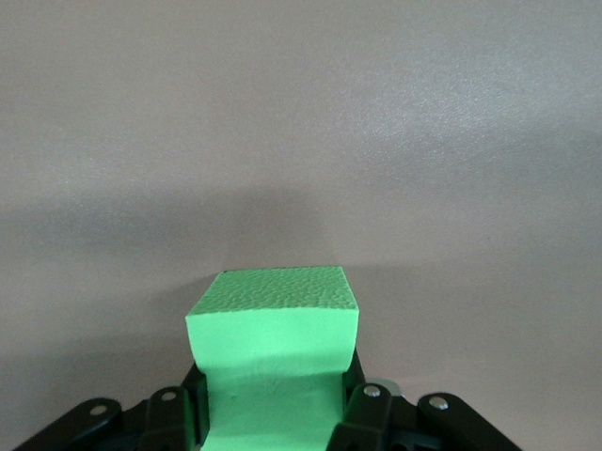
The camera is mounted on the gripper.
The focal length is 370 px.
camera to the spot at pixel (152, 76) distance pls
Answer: 7 in.
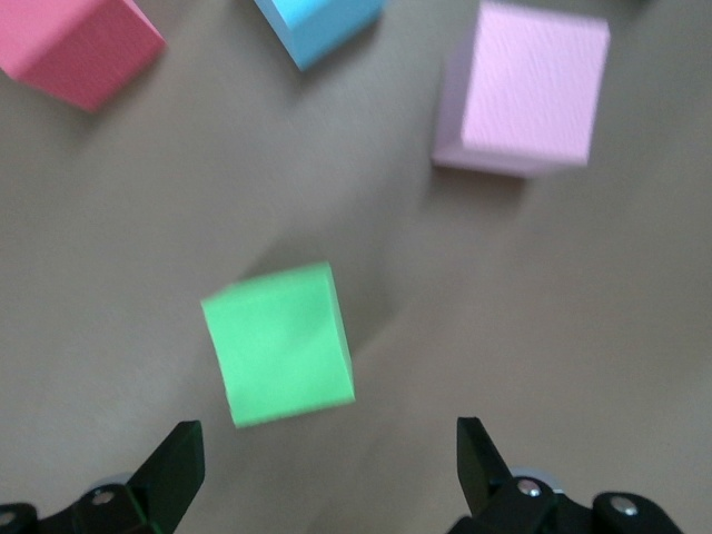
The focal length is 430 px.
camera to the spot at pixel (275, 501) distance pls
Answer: 11 in.
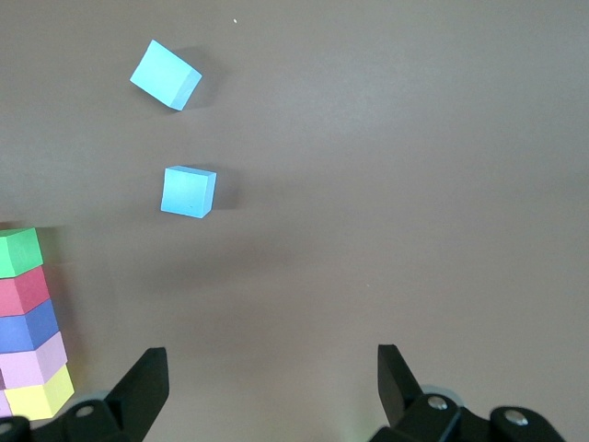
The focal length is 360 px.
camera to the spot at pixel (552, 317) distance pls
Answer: 24 in.
